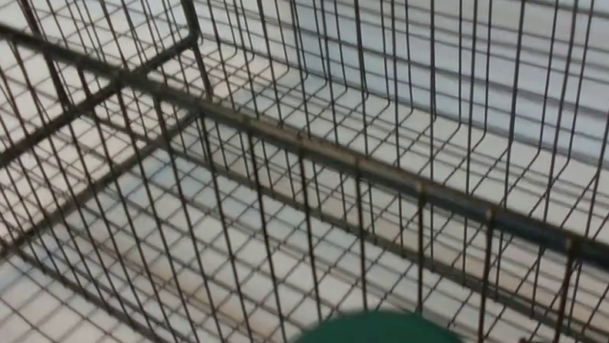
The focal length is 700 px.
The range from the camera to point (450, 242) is thirty-three centimetres.
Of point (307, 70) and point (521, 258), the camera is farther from point (307, 70).
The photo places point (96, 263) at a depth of thirty-six centimetres.
